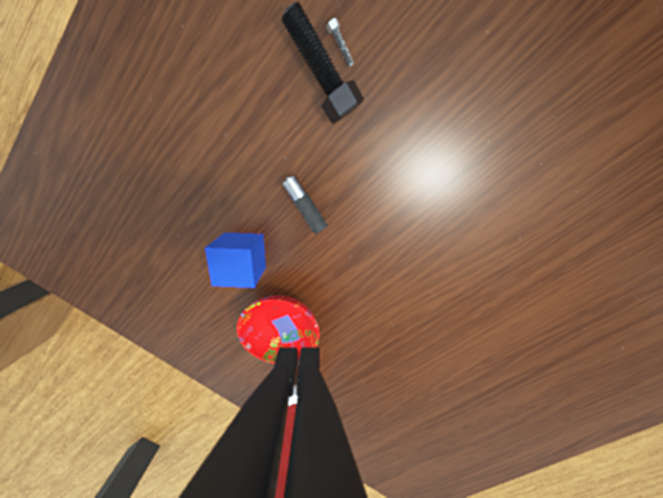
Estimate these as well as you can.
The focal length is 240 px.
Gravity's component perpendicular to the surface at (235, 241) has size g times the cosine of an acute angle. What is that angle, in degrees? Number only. 90
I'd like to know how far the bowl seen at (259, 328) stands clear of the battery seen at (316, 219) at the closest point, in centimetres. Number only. 8.5
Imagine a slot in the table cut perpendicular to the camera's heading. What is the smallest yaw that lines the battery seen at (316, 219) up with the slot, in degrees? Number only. 59
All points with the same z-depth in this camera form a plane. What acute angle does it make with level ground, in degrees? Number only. 23
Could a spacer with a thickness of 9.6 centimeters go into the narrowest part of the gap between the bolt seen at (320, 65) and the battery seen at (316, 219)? no
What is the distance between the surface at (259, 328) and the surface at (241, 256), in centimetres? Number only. 13.0
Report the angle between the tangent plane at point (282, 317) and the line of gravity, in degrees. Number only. 90
